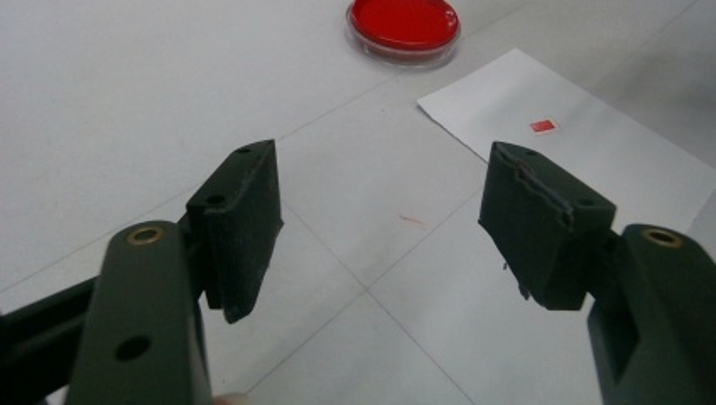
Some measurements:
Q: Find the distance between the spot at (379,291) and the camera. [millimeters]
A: Around 155 mm.
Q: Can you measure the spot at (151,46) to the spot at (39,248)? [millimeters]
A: I'd say 145 mm.
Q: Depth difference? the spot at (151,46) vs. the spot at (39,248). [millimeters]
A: Just about 82 mm.
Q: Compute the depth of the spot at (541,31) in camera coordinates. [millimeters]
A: About 284 mm from the camera.
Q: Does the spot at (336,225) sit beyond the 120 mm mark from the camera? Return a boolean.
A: true
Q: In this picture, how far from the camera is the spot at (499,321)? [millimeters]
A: The camera is 152 mm from the spot at (499,321).
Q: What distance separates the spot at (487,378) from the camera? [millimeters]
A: Approximately 138 mm.
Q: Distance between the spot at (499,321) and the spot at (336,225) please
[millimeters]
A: Around 81 mm, point to point.
